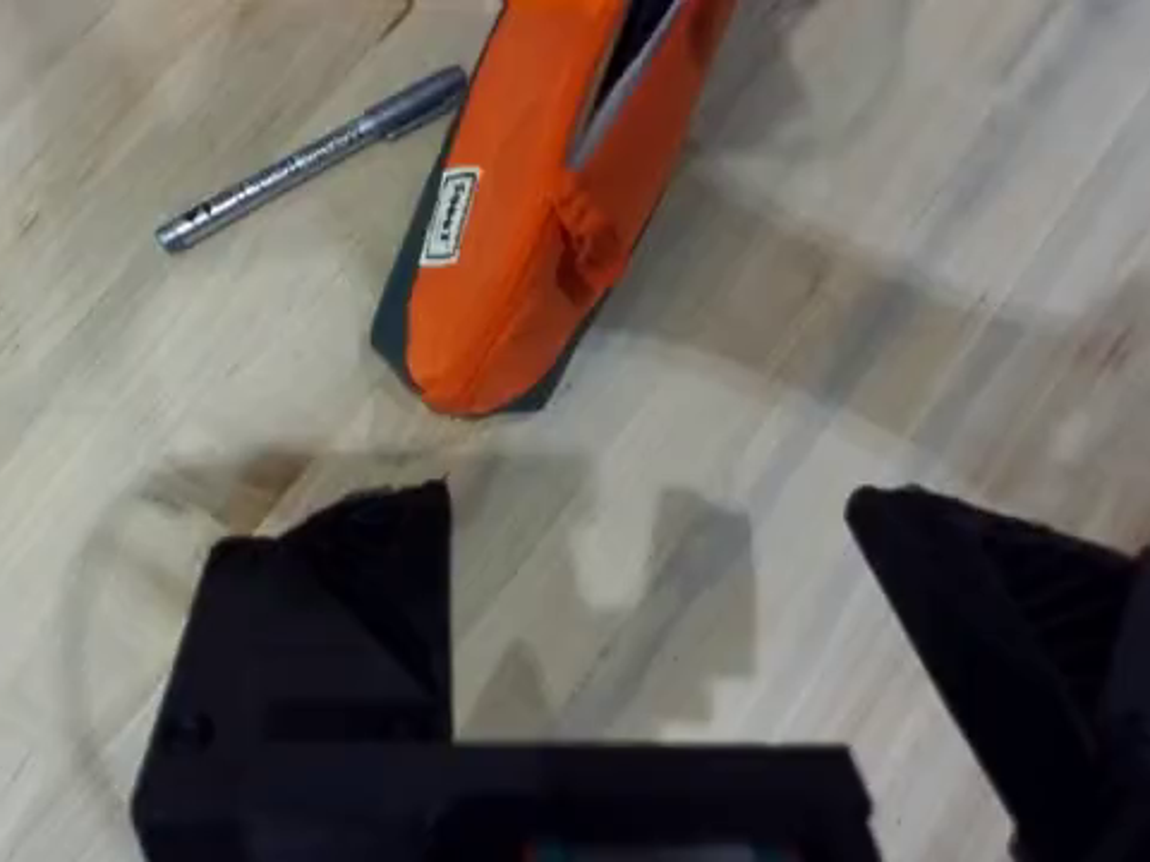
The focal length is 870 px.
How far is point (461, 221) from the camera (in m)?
0.305
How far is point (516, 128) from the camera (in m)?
0.289
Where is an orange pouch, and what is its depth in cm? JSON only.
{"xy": [547, 216], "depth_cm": 27.0}
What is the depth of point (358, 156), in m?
0.362
